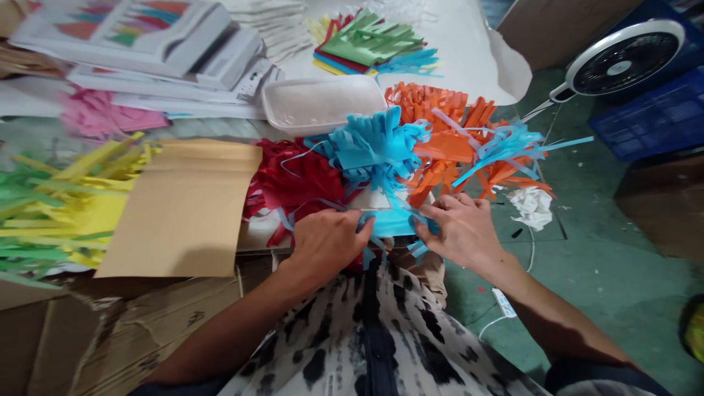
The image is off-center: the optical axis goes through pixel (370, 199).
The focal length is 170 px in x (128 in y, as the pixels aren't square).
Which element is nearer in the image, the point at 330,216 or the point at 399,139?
the point at 330,216

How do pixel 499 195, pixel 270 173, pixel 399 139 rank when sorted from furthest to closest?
pixel 499 195 > pixel 399 139 > pixel 270 173

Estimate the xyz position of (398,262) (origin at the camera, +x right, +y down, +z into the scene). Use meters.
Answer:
(0.082, 0.240, 0.497)

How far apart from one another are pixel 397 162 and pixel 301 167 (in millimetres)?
153

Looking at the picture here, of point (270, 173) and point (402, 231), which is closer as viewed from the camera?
point (270, 173)

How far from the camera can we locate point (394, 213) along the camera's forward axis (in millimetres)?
294

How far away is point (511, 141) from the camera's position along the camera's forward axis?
29.0cm

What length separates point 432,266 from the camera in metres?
0.474

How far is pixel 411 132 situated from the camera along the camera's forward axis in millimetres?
294

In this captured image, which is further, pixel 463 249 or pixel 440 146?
pixel 440 146

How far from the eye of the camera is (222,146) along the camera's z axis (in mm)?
259

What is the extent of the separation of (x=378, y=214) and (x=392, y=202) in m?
0.037

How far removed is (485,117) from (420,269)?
19.78 inches

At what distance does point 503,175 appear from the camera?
30.6 centimetres

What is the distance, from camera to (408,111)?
0.336 metres

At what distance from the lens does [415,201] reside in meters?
0.302

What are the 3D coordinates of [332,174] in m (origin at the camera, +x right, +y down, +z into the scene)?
(-0.058, -0.051, 0.270)

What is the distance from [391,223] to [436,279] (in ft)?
1.081

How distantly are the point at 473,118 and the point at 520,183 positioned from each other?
199mm

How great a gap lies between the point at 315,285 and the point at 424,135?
0.997ft

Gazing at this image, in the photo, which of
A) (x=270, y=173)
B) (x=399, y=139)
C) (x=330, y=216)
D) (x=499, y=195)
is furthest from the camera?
(x=499, y=195)

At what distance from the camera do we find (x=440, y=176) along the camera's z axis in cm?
32.1

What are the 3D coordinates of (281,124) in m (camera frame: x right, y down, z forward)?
(-0.143, -0.159, 0.280)
